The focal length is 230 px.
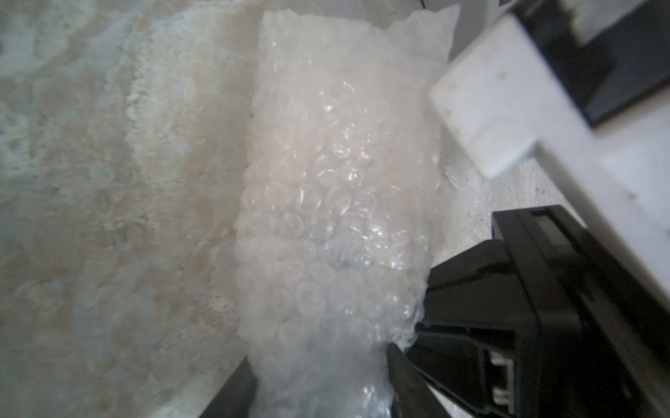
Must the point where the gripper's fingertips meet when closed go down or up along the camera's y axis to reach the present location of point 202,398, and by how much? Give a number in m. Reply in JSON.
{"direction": "down", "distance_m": 0.019}

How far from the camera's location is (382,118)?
0.075 m

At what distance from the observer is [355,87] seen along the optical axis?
0.254ft

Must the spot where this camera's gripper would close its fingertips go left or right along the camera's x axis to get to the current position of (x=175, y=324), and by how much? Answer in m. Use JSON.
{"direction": "left", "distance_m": 0.059}

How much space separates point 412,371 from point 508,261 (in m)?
0.056

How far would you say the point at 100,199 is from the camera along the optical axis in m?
0.081

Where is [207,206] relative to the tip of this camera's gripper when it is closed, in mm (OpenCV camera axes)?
(-49, -53, 0)

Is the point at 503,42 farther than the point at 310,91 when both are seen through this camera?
No

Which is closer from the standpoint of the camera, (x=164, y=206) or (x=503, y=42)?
(x=503, y=42)

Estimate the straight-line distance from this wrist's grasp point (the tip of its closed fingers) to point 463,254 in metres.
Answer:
0.069

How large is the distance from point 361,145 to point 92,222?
9.4 cm

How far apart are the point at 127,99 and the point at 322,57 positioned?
73 mm

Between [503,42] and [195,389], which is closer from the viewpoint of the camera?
[503,42]

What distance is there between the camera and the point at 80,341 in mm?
78

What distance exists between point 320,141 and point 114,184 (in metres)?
0.074

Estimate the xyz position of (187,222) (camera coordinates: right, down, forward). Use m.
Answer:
(-0.056, 0.003, 0.092)

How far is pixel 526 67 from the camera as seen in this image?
60 mm

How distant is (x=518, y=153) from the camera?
63mm

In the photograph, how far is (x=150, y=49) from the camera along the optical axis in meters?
0.088

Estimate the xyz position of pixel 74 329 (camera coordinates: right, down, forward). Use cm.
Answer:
(-8.4, 3.6, 7.7)

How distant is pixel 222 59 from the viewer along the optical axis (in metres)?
0.099

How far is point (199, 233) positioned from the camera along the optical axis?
3.70 inches

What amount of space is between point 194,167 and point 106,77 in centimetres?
3.8

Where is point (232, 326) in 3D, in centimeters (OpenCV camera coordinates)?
(-4.1, 4.5, 9.8)
